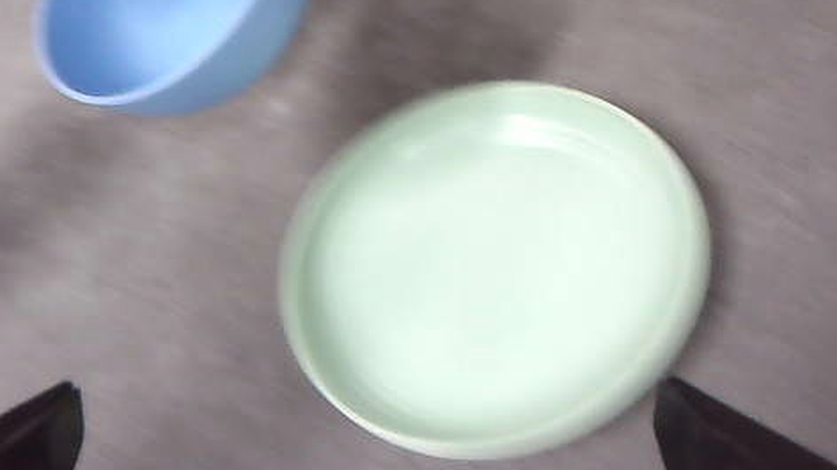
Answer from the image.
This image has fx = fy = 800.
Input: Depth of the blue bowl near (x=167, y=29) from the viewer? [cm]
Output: Roughly 44.0 centimeters
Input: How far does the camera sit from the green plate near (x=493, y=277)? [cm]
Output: Roughly 39.6 centimeters
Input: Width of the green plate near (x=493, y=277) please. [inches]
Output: Roughly 8.0 inches
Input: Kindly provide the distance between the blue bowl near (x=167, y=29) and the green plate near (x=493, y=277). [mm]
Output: Roughly 222 millimeters
